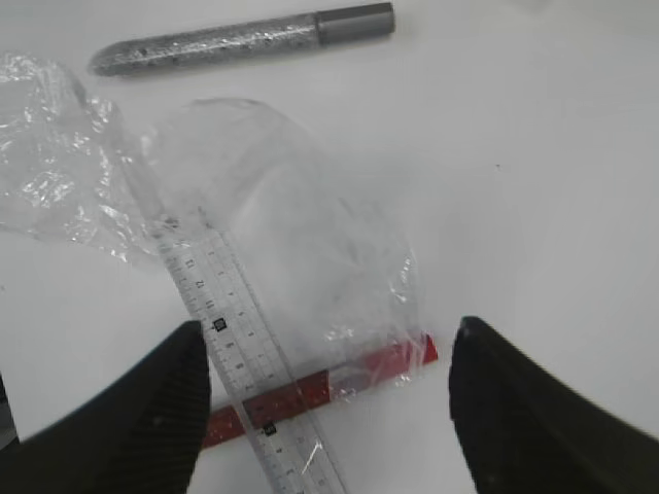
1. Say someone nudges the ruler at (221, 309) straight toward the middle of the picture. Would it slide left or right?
Right.
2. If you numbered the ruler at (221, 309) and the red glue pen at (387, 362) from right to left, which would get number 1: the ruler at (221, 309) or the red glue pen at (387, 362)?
The red glue pen.
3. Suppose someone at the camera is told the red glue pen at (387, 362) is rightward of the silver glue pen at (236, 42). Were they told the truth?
Yes.
